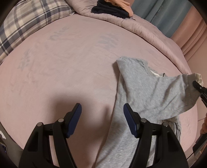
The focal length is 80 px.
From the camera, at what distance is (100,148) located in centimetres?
12.5

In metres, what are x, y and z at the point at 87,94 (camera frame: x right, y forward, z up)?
(-0.036, 0.176, -0.023)

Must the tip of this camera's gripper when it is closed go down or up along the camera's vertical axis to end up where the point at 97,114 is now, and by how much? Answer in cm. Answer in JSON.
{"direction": "down", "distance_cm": 2.8}

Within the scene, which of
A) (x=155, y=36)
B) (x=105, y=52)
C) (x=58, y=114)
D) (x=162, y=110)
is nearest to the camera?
(x=58, y=114)

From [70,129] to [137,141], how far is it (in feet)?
0.55

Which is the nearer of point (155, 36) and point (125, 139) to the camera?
point (125, 139)

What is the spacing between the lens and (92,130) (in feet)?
0.47

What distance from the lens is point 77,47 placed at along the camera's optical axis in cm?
24.1

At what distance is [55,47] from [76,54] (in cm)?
9.0

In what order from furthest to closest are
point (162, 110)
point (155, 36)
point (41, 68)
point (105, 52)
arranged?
1. point (155, 36)
2. point (105, 52)
3. point (162, 110)
4. point (41, 68)

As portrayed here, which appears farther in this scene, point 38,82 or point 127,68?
point 127,68

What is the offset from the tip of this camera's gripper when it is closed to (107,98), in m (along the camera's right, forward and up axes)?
(0.010, 0.054, 0.003)

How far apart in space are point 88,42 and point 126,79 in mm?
199

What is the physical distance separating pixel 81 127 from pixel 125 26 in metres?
0.61

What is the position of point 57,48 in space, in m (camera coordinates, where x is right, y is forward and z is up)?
(-0.159, 0.216, 0.123)

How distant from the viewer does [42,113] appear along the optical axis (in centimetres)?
12.5

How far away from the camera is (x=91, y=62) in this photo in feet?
0.73

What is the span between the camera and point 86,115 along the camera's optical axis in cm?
15.3

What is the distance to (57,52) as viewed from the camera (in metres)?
0.21

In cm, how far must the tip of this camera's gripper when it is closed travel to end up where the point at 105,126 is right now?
5.9

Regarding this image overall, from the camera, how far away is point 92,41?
0.908 ft

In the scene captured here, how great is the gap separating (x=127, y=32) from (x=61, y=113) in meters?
0.55

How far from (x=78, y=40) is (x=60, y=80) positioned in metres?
0.18

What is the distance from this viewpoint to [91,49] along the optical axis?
0.25 metres

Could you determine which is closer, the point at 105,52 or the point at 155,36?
the point at 105,52

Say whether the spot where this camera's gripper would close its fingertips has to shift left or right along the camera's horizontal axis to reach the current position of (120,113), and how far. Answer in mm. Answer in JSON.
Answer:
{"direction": "right", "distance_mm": 39}

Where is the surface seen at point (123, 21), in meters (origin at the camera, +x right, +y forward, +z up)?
(0.138, 0.413, 0.448)
